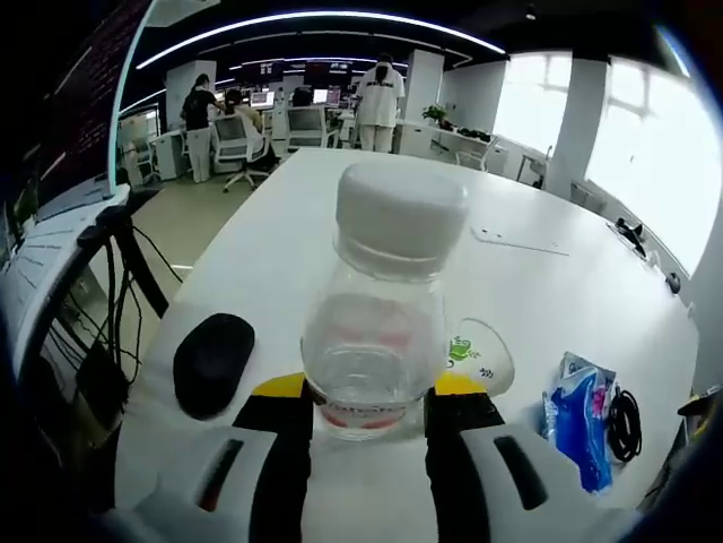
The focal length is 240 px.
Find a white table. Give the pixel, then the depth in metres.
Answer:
(299, 221), 0.379 metres
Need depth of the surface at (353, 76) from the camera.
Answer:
About 2.363 metres.
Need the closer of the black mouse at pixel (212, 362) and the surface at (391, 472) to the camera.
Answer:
The surface at (391, 472).
